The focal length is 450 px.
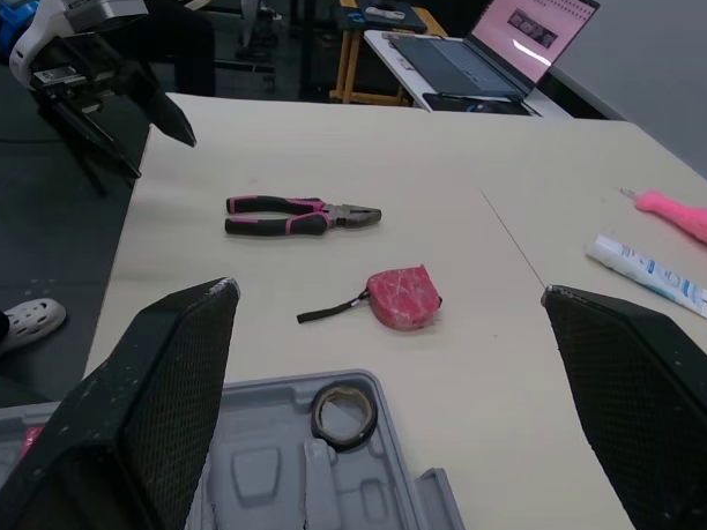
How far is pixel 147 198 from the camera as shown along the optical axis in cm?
45.6

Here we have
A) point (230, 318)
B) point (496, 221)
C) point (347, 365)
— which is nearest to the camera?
point (230, 318)

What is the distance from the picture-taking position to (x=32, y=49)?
1.058ft

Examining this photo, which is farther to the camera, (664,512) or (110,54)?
(110,54)

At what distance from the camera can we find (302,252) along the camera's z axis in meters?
0.42

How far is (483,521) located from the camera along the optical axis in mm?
268

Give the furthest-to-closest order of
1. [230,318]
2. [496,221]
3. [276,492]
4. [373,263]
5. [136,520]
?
[496,221] → [373,263] → [276,492] → [230,318] → [136,520]

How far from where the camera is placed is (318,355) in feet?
1.12

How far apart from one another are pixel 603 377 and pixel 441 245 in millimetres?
380

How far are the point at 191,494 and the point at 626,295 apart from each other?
0.47m

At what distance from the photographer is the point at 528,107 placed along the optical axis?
95.7 centimetres

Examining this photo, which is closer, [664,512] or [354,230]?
[664,512]

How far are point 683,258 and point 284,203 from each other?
44.9 cm

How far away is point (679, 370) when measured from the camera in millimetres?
63

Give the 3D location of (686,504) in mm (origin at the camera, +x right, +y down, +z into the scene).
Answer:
(46, 33, 61)

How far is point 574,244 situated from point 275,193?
0.33 meters

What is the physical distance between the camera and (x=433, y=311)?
1.200 feet

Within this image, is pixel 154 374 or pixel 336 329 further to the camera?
pixel 336 329

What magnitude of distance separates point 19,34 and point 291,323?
0.30 m

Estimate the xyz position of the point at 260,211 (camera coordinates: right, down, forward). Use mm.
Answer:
(-94, -54, 459)

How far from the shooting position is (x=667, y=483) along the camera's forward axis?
0.212 ft

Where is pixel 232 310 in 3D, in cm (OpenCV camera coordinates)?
(-2.7, 1.0, 10.1)

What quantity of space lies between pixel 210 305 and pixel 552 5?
1194 mm
